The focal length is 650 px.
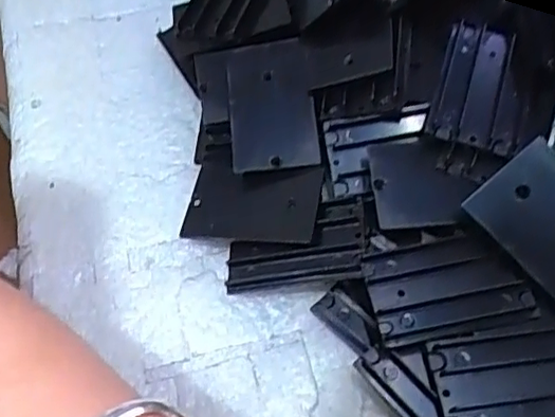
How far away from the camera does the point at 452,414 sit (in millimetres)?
213

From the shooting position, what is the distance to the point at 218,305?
25.3 cm

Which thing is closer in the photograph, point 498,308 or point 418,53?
point 498,308

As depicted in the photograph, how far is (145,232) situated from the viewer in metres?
0.271

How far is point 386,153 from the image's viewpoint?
25.9 cm

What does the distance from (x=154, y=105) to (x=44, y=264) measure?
3.58 inches

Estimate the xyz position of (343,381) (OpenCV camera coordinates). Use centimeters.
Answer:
(2.4, 6.2, 23.7)

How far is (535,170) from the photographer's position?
0.760 feet

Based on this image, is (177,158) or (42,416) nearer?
(42,416)

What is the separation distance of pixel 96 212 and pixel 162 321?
6.1cm

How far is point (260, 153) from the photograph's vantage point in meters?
0.269

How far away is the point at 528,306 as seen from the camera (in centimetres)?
22.9

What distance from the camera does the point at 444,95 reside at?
10.09 inches

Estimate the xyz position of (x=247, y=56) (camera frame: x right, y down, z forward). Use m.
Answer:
(-0.013, -0.068, 0.291)

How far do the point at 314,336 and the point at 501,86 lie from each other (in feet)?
0.395

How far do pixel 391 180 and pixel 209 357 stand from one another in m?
0.096

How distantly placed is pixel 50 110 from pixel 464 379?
217mm

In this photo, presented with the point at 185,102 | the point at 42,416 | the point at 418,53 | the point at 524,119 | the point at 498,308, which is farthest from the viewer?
the point at 185,102

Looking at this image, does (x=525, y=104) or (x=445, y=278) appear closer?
(x=445, y=278)

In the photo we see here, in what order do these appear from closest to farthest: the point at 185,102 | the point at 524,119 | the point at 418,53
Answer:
1. the point at 524,119
2. the point at 418,53
3. the point at 185,102

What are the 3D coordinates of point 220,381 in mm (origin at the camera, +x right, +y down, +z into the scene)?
(-21, 63, 239)

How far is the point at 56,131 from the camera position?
300 millimetres

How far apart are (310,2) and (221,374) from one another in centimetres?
18.1
